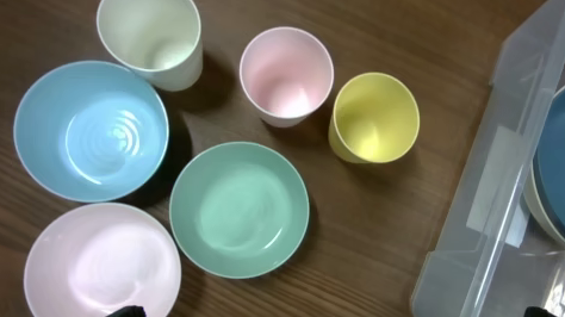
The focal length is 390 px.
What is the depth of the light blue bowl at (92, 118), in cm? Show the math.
Physical size ≈ 12.1 cm
Edge pixels: (91, 61), (91, 201)
Size in the image = 201 - 61 = 140 px
Distance = focal length · physical size / size in the image = 390 · 12.1 / 140 = 33.7 cm
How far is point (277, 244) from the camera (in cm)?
37.3
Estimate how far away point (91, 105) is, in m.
0.358
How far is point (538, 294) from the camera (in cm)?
43.1
